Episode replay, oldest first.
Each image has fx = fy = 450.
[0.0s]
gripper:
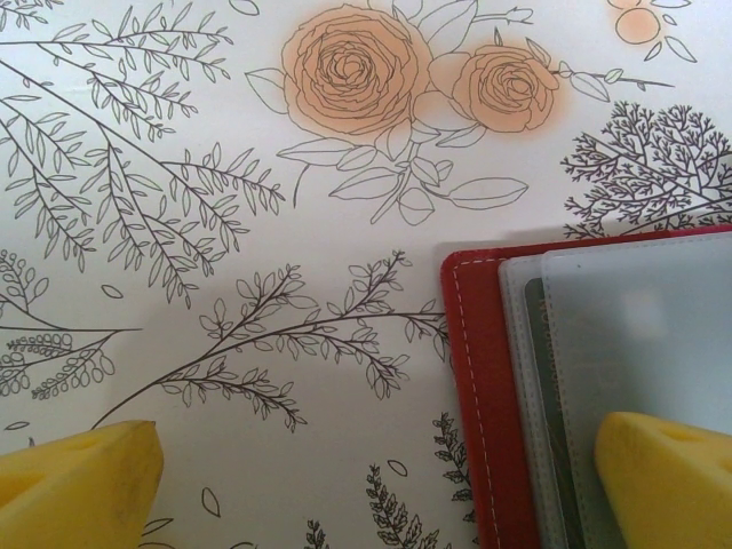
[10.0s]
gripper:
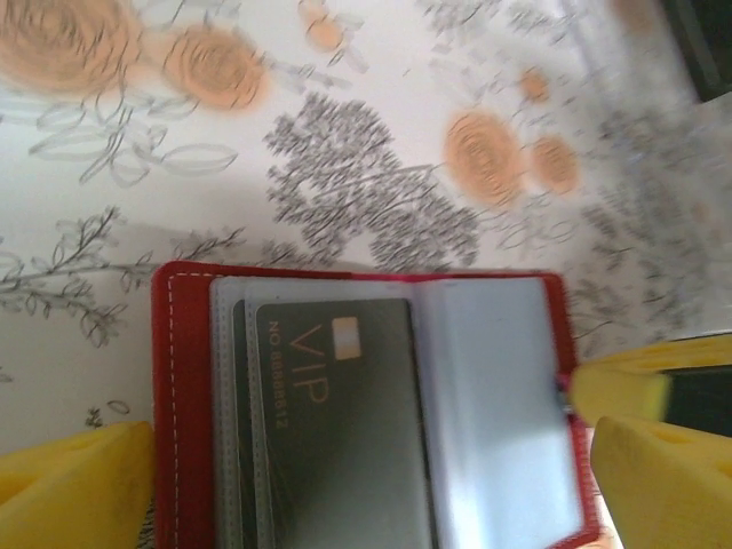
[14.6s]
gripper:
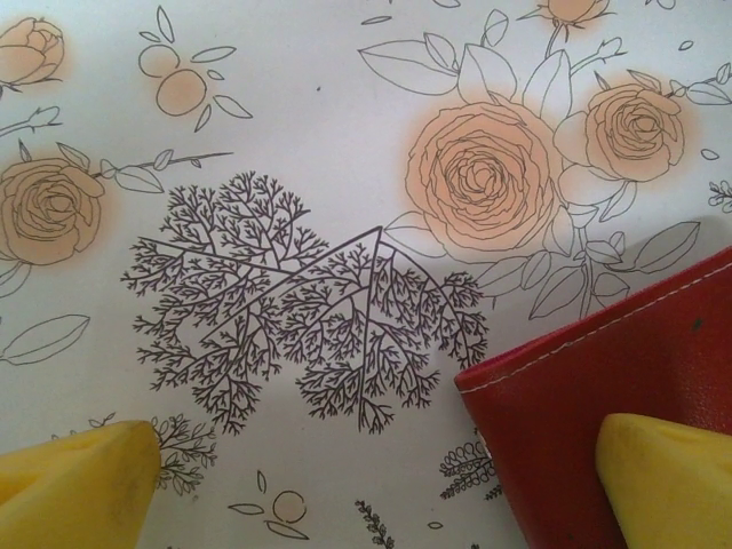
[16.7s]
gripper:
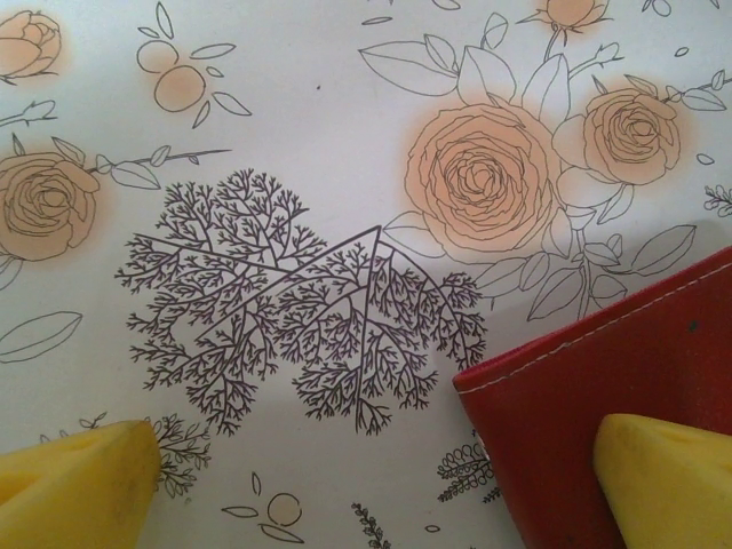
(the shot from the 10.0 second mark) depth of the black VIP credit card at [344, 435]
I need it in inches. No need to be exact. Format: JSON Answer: {"estimate_in": 5}
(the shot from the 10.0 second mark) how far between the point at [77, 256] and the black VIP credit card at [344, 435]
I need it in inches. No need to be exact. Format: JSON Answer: {"estimate_in": 3}
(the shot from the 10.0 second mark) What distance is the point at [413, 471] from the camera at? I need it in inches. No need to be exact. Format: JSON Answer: {"estimate_in": 5}
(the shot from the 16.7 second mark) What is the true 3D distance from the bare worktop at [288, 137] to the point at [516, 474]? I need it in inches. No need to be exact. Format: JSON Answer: {"estimate_in": 4}
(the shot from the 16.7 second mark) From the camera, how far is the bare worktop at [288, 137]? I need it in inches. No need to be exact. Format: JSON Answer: {"estimate_in": 4}
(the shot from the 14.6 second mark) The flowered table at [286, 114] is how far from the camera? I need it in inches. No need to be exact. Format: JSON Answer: {"estimate_in": 4}
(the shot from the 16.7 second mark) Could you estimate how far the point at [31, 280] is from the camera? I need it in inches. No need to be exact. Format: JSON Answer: {"estimate_in": 4}
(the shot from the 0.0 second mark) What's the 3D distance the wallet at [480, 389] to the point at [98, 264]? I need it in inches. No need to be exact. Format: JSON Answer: {"estimate_in": 4}
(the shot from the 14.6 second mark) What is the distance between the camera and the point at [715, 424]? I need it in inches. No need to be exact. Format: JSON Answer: {"estimate_in": 4}
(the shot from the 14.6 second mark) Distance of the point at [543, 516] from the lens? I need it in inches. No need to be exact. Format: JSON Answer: {"estimate_in": 4}
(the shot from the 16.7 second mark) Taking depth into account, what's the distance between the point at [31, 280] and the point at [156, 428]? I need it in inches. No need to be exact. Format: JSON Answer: {"estimate_in": 2}
